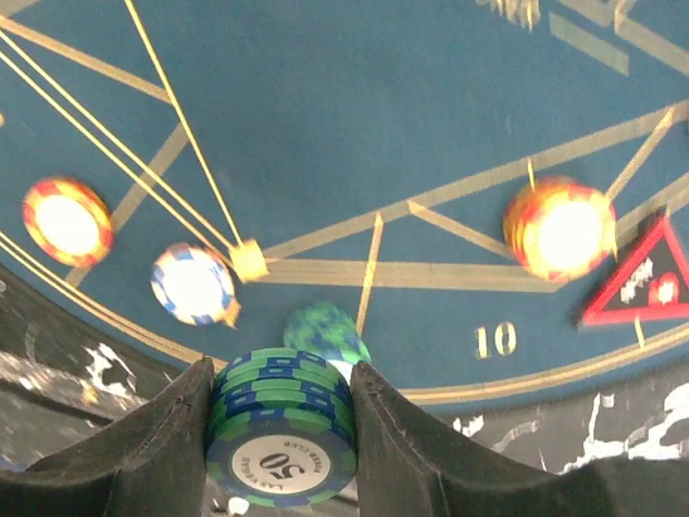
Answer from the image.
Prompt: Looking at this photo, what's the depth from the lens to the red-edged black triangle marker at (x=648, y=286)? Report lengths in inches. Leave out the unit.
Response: 9.8

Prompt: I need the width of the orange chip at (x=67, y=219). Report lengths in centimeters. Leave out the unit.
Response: 4.5

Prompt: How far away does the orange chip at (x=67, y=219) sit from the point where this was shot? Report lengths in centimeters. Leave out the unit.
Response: 23.7

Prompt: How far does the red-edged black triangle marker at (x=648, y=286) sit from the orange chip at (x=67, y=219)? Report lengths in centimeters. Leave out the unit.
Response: 29.2

